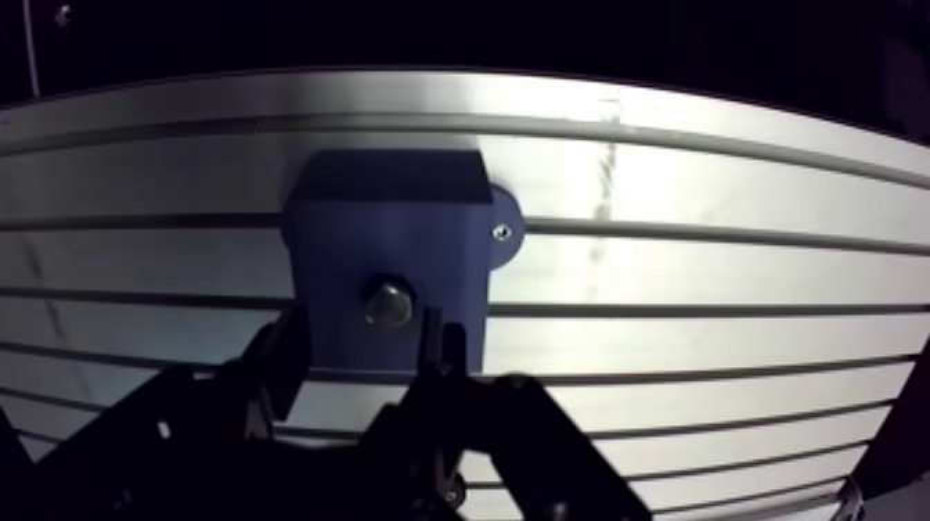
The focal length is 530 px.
What's the bolt @ 389,304's width?
17 mm.
